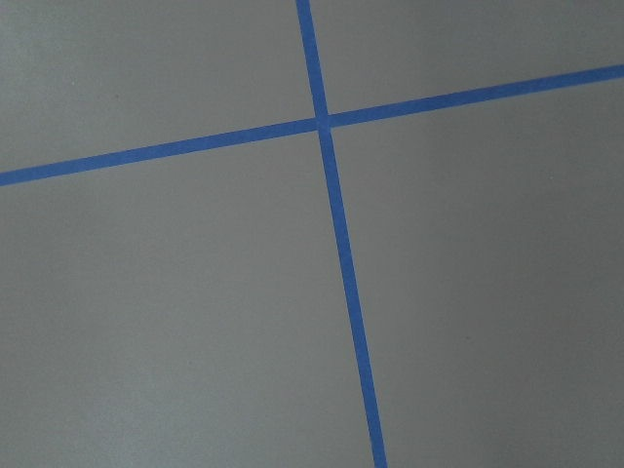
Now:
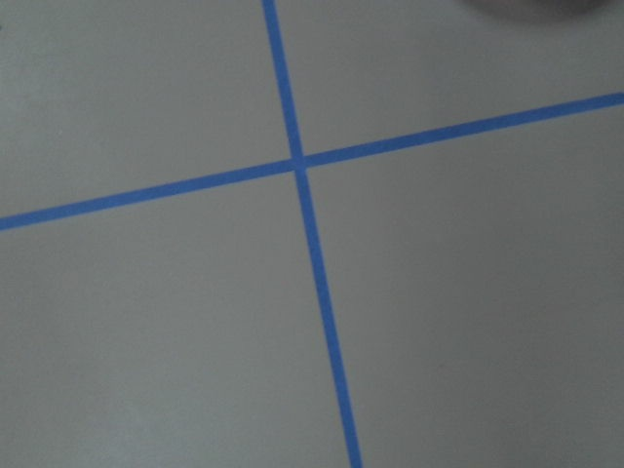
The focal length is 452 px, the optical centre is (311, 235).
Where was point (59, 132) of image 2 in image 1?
[72, 83]
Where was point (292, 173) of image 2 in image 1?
[316, 132]
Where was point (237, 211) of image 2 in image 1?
[257, 171]
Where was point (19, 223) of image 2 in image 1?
[28, 178]
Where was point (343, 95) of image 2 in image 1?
[372, 51]
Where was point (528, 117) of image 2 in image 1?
[567, 80]
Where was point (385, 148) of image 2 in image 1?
[415, 109]
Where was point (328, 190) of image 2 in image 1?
[352, 152]
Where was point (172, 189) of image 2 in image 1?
[189, 147]
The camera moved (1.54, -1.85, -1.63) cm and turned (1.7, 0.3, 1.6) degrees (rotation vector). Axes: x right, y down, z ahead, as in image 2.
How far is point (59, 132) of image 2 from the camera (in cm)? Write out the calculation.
In image 1: (72, 83)
Lens distortion: small
Without the rotation = (72, 83) rotated by (-1.7, -0.3, -1.6) degrees = (67, 104)
Disparity in y = 104 − 132 = -28 px
Pixels from centre = 104 − 235 = -131 px
Depth = (focal length × move down − pixels from centre × move ahead) ÷ disparity = (452 × (-1.85) − (-131) × (-1.63)) ÷ (-28) = (-836.2 − 213.53) ÷ (-28) = -1049.73 ÷ (-28) = 37.5 cm
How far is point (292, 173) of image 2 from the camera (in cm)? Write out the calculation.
In image 1: (316, 132)
Lens distortion: small
Without the rotation = (316, 132) rotated by (-1.7, -0.3, -1.6) degrees = (311, 146)
Disparity in y = 146 − 173 = -27 px
Pixels from centre = 146 − 235 = -89 px
Depth = (focal length × move down − pixels from centre × move ahead) ÷ disparity = (452 × (-1.85) − (-89) × (-1.63)) ÷ (-27) = (-836.2 − 145.07) ÷ (-27) = -981.27 ÷ (-27) = 36.3 cm
